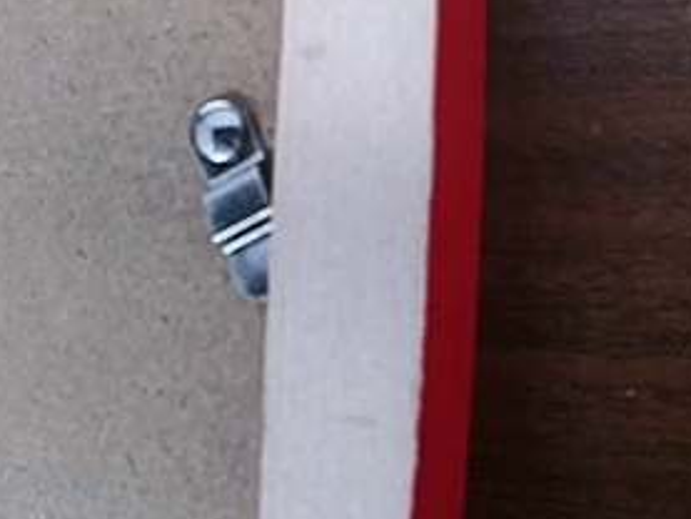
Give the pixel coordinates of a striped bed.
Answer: I can't find the striped bed in this picture.
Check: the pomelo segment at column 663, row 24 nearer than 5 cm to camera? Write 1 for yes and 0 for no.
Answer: The camera can't see the pomelo segment from here.
